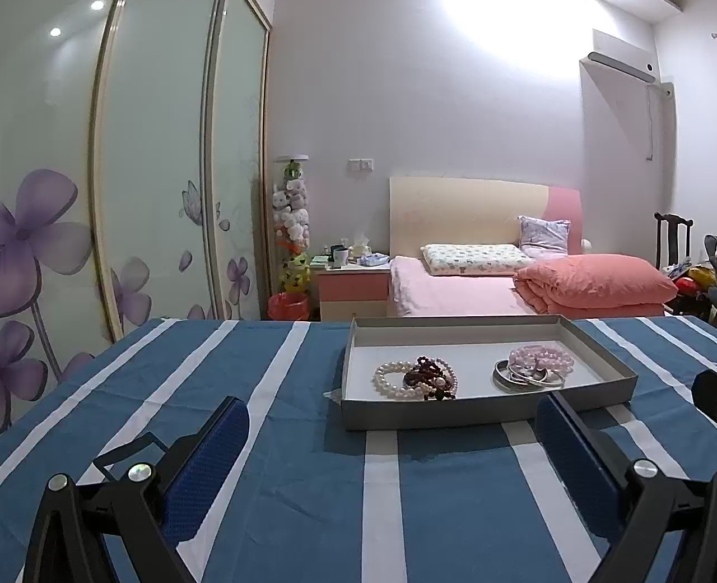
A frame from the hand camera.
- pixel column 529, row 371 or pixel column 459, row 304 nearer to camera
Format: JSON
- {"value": "pixel column 529, row 371"}
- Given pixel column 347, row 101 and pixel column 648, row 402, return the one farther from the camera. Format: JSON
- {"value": "pixel column 347, row 101"}
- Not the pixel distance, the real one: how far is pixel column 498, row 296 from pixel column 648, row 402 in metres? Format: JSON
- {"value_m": 1.35}
